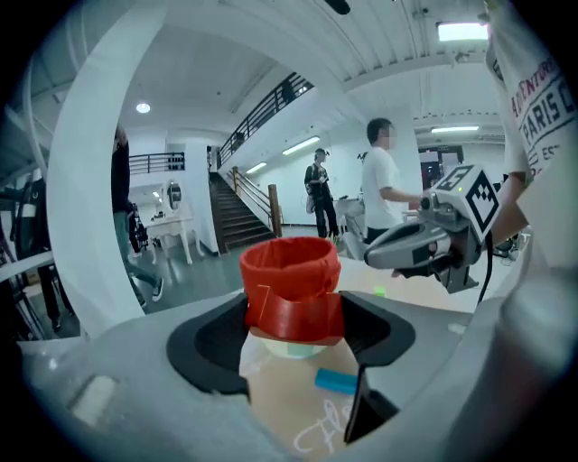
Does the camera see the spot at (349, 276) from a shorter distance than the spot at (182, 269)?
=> Yes.
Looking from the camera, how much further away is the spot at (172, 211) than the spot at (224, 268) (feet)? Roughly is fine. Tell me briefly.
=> 1 ft farther.
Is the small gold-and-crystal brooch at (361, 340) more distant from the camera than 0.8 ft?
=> I don't see any small gold-and-crystal brooch in this image.
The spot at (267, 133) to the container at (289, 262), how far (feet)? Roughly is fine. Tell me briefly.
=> My estimate is 12 ft.
